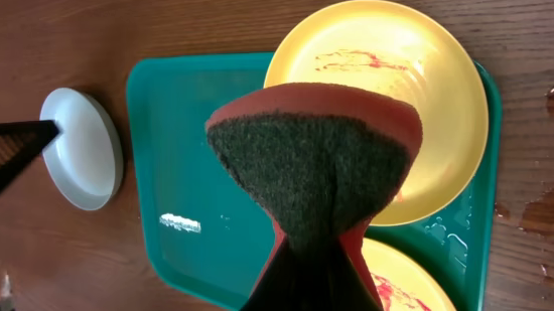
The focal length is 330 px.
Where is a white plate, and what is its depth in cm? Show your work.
Position in the image: (84, 154)
Edge pixels: (77, 91), (87, 209)
Apparent size = sqrt((87 - 77)^2 + (209 - 91)^2) = 118 px
True size ≈ 18.2 cm
Depth = focal length * true size / apparent size = 330 * 18.2 / 118 = 50.9 cm
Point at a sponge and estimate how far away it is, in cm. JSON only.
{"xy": [314, 143], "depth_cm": 7.8}
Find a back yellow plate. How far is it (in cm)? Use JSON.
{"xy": [368, 44], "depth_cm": 26.0}
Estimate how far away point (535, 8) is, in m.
0.225
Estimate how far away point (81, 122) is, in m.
0.484
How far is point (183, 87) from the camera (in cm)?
38.5
